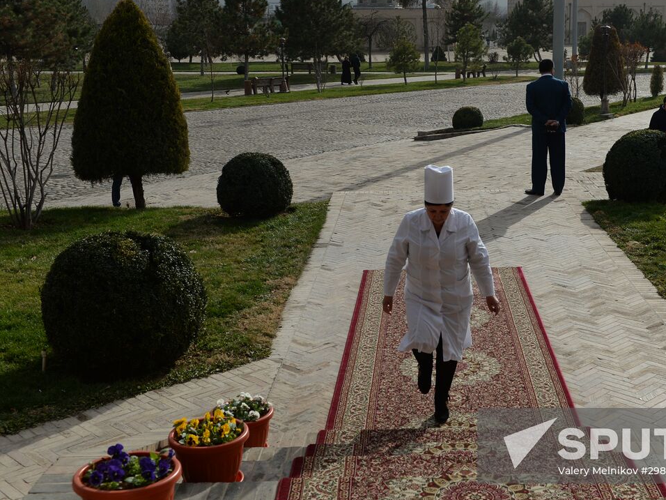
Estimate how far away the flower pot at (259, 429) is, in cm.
497.7
